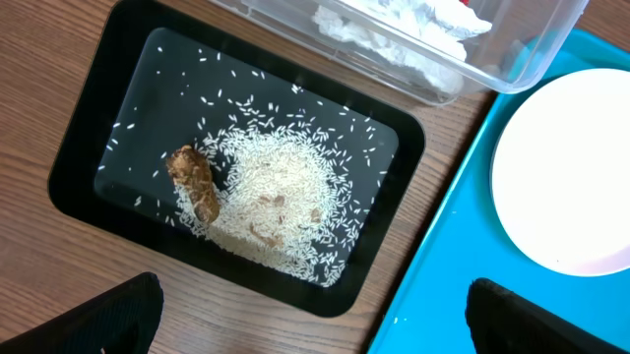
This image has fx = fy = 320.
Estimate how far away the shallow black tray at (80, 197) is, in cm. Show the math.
True span: about 27.4 cm
Edges: (81, 95), (390, 222)
Span in the image = sqrt((390 - 81)^2 + (222 - 95)^2) = 334 px
Distance = focal length * true span / span in the image = 320 * 27.4 / 334 = 26.3 cm
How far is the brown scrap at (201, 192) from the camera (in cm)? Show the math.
True span: about 6.7 cm
Edges: (177, 149), (216, 218)
Span in the image = sqrt((216 - 177)^2 + (218 - 149)^2) = 79 px
Distance = focal length * true span / span in the image = 320 * 6.7 / 79 = 27.1 cm
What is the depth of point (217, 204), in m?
0.28
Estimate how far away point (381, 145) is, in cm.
29.6
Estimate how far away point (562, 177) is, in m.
0.30
